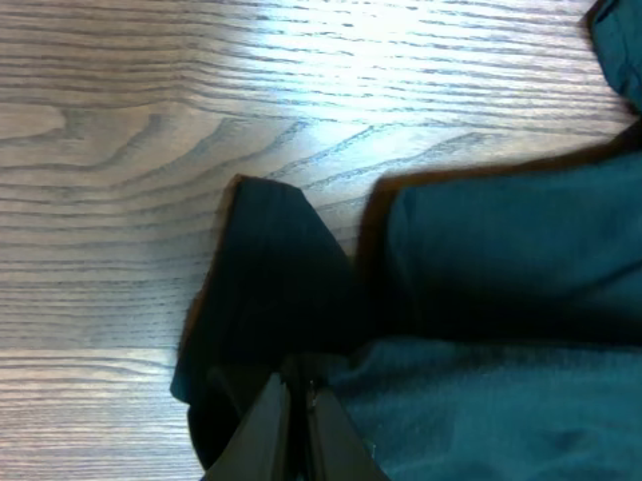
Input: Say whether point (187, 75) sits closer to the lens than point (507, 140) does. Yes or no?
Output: yes
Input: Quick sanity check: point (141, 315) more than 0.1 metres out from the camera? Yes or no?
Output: yes
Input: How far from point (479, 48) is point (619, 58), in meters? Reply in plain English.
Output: distance from point (619, 58) to point (479, 48) is roughly 0.068 metres
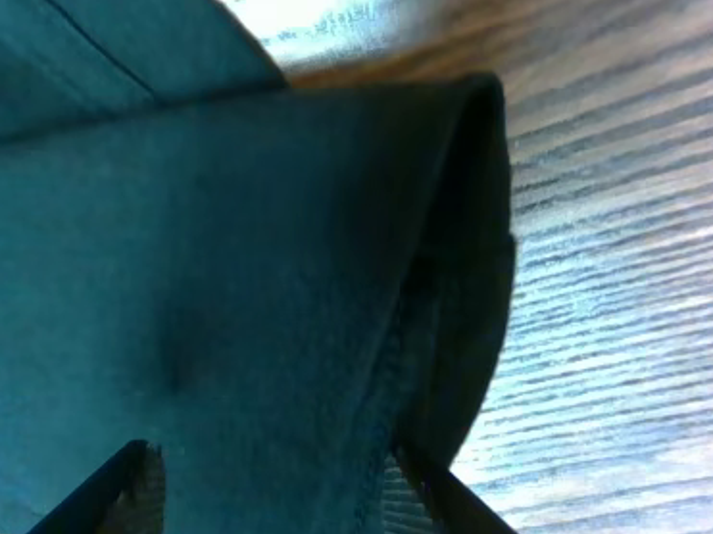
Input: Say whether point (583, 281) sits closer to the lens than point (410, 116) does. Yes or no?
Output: no
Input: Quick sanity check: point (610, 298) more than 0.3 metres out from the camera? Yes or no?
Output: no
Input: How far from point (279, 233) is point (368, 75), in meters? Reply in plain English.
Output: distance from point (368, 75) to point (279, 233) is roughly 0.029 metres
